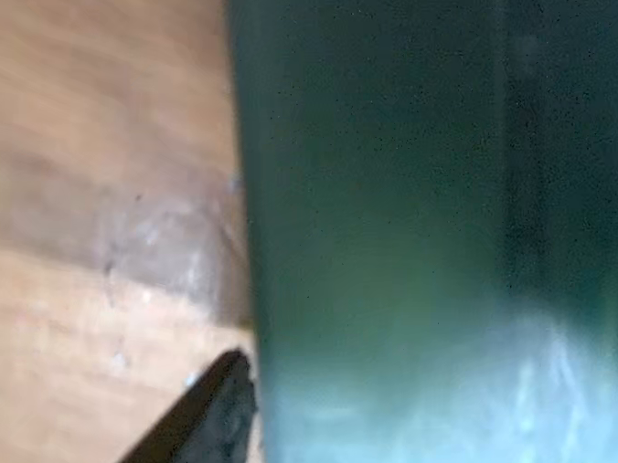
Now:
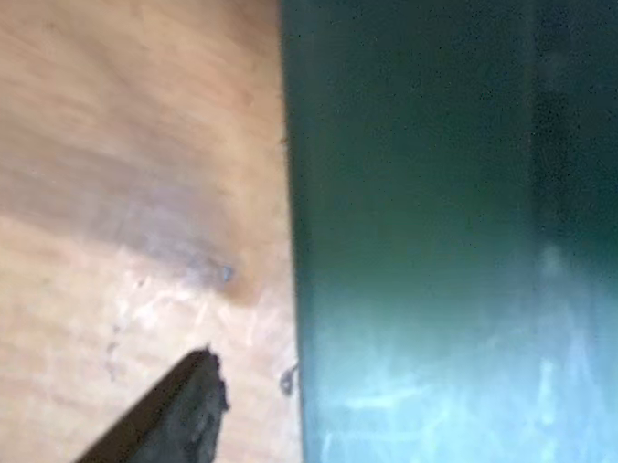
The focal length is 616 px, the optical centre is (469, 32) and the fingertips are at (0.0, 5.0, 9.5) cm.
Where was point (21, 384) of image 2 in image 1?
[11, 308]
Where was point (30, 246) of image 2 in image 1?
[15, 154]
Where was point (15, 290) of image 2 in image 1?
[0, 204]
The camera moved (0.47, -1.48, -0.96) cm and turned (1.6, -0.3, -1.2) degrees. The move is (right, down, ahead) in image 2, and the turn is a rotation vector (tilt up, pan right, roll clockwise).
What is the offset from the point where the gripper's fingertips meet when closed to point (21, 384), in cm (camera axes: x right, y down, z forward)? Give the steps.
Match in image 1: (11, 308)
Lens distortion: small, but non-square pixels can throw off triangulation
Estimated depth ≈ 10.7 cm
Right of the camera ≈ -7.8 cm
Down from the camera ≈ 5.7 cm
Offset = (right, down, depth) − fingertips = (-7.8, 5.7, 10.7) − (0.0, 5.0, 9.5) = (-7.8, 0.7, 1.2) cm
Would closing now pinch that exact spot? no
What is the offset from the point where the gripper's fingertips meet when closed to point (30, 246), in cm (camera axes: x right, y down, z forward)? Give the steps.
Match in image 1: (15, 154)
Lens distortion: small
Without the rotation = (15, 154) rotated by (-1.6, 0.3, 1.2) degrees = (15, 162)
Shift in y = 162 − 246 = -84 px
Pixels from centre = 162 − 32 = 130 px
Depth = (focal length × move down − pixels from centre × move ahead) ÷ shift = (616 × (-1.48) − 130 × (-0.96)) ÷ (-84) = (-911.68 − (-124.8)) ÷ (-84) = -786.88 ÷ (-84) = 9.4 cm
Right of the camera ≈ -6.7 cm
Down from the camera ≈ 3.1 cm
Offset = (right, down, depth) − fingertips = (-6.7, 3.1, 9.4) − (0.0, 5.0, 9.5) = (-6.7, -1.9, -0.1) cm
Would closing now pinch that exact spot? no
